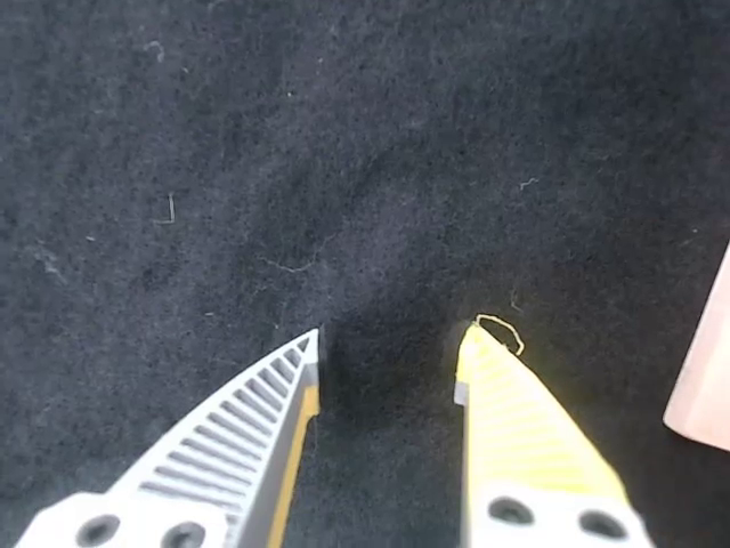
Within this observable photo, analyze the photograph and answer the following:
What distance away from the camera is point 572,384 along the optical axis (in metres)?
0.128

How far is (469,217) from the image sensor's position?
0.405 feet

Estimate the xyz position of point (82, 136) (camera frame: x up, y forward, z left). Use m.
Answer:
(0.030, 0.121, 0.063)

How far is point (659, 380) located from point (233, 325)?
0.105 m

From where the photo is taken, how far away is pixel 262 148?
0.399 feet

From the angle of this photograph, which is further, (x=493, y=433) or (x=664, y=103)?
(x=664, y=103)

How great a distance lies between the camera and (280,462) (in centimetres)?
9.3

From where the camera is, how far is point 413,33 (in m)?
0.120

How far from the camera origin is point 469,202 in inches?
4.84

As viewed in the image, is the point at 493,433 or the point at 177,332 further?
the point at 177,332

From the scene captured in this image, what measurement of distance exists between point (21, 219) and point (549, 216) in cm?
12.5

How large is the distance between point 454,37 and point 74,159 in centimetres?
9.2

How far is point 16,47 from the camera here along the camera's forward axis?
119 millimetres

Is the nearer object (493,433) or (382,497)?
(493,433)

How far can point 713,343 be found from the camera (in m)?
0.124

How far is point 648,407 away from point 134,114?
0.466ft

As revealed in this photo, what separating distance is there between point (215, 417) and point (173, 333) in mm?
37

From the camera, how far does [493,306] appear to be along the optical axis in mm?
125

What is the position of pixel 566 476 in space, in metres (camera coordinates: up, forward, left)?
(-0.033, 0.081, -0.033)

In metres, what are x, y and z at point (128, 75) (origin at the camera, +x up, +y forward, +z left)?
(0.044, 0.120, 0.051)

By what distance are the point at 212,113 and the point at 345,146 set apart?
3.2cm
